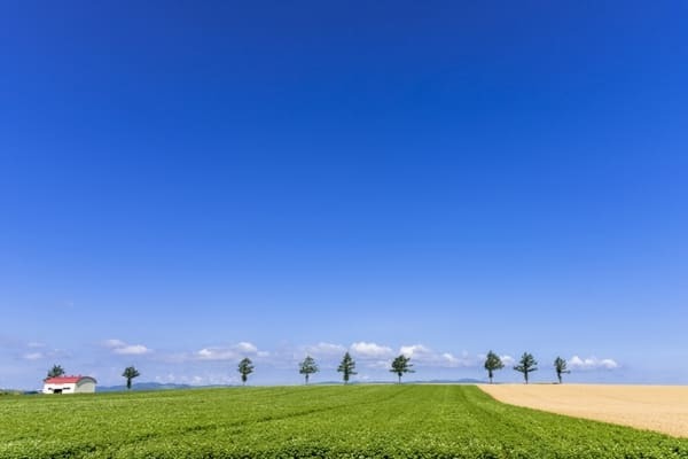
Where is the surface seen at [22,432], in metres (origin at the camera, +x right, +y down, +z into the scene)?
(-22.36, 14.07, 34.25)

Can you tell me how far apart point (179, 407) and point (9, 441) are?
26901mm

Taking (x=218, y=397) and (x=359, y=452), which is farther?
(x=218, y=397)

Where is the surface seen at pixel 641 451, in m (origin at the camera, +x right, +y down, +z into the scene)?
(16.47, 12.28, 27.27)

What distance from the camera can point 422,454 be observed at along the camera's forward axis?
26.8 m

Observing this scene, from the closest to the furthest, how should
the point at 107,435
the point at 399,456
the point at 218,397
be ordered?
1. the point at 399,456
2. the point at 107,435
3. the point at 218,397

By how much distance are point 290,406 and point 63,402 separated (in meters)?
38.3

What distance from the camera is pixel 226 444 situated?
29.4 metres

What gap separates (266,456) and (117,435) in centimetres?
1180

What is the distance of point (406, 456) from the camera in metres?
26.7

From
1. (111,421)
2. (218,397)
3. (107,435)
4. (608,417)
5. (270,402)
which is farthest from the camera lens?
(218,397)

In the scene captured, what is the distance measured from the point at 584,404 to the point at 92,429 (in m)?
63.8

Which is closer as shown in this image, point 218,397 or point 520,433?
point 520,433

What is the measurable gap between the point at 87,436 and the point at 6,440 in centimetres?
457

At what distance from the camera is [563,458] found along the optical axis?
26.4 m

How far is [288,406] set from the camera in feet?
189

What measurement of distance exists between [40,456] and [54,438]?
566cm

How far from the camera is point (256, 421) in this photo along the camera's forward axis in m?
42.2

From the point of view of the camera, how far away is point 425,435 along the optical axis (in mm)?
32156

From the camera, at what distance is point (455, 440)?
102 ft

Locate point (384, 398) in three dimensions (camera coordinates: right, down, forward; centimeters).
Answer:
(621, 2582, 7519)

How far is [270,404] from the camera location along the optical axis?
6131 cm

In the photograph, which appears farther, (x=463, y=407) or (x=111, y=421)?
(x=463, y=407)
